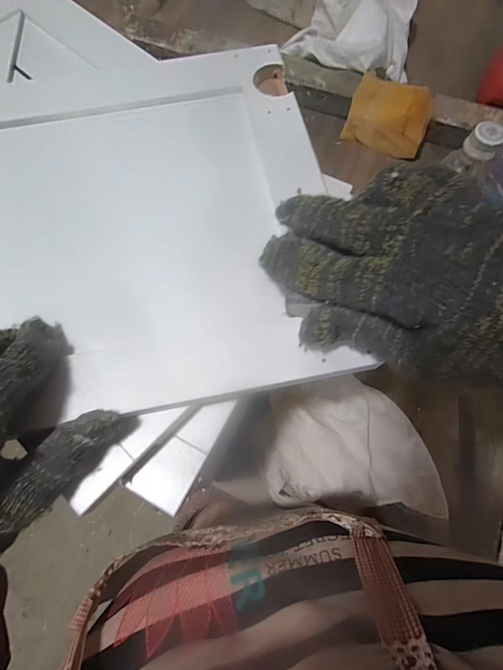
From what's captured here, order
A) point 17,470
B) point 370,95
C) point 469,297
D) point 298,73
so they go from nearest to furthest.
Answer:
point 469,297
point 17,470
point 370,95
point 298,73

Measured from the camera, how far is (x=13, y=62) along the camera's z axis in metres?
0.307

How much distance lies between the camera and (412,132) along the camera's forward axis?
0.500 metres

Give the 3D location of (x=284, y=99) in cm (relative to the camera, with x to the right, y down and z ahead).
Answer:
(2.5, -17.7, 26.6)

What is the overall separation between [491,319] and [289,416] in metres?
0.266

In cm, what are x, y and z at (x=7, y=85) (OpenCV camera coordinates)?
(-21.3, -21.5, 30.0)

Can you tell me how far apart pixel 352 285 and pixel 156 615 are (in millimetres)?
228

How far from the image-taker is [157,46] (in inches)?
23.23

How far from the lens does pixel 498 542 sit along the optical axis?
1.224 ft

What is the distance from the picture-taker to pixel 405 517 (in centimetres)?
36.9

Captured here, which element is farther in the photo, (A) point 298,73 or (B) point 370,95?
(A) point 298,73

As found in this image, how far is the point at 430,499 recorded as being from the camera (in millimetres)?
355

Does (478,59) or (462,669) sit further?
(478,59)

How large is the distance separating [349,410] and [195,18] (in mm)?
799

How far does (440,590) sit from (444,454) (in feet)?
0.872

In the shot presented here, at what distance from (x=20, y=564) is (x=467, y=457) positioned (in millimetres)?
1403

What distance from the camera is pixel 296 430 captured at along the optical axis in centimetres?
36.2

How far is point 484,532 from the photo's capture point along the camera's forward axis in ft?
1.223

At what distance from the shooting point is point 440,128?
0.537 m

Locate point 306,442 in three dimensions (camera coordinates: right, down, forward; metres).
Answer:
(0.060, 0.119, 0.356)

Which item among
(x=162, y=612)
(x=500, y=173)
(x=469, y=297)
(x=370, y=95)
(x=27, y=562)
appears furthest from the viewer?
(x=27, y=562)

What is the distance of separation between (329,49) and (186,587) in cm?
72.4
